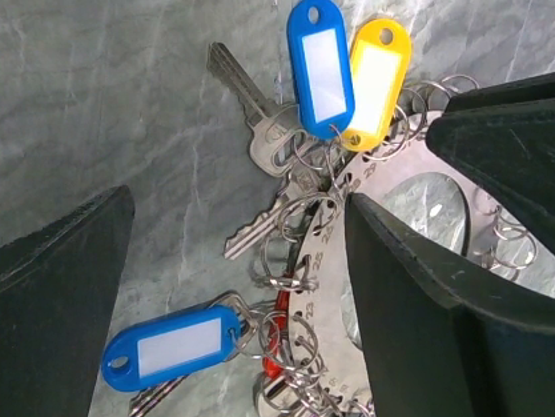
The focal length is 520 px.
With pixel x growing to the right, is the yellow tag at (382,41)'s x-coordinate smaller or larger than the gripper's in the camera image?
larger
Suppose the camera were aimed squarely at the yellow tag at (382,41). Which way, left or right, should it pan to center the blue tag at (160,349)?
left
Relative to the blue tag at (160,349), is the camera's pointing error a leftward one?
no
